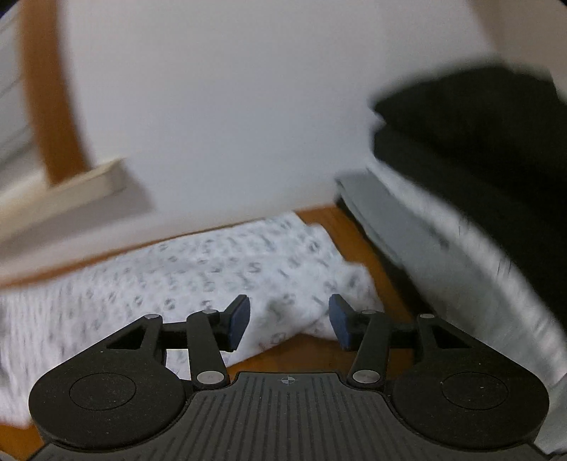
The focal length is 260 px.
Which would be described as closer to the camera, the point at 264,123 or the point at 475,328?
the point at 475,328

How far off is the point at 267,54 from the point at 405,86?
0.462ft

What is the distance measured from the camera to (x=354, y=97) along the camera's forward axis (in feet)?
0.902

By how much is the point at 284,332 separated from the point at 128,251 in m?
0.209

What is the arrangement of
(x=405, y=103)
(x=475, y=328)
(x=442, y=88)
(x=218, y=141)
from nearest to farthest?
1. (x=475, y=328)
2. (x=442, y=88)
3. (x=405, y=103)
4. (x=218, y=141)

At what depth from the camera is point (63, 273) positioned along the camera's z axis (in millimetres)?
270

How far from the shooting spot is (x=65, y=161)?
0.697 feet

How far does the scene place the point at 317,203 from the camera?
13.22 inches

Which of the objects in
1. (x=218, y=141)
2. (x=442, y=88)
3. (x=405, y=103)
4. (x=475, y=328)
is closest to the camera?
(x=475, y=328)

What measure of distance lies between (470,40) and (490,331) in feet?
1.261

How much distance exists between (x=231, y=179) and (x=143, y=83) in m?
0.148

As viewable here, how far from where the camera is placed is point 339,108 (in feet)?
0.916

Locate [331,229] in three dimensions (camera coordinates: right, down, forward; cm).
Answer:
(4.5, -0.5, 29.3)

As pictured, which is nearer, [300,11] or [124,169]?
[300,11]

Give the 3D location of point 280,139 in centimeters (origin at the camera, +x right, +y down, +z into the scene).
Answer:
(-1.1, -10.4, 28.4)

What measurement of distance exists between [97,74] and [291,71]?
0.208 metres

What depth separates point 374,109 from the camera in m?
0.274

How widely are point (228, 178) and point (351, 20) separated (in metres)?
0.231

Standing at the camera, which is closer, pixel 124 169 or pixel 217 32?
pixel 217 32

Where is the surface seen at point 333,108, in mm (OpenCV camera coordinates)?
(48, -140, 278)

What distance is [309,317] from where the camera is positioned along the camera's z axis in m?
0.190

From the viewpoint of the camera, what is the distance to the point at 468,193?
6.46 inches

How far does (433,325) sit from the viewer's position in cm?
8.3
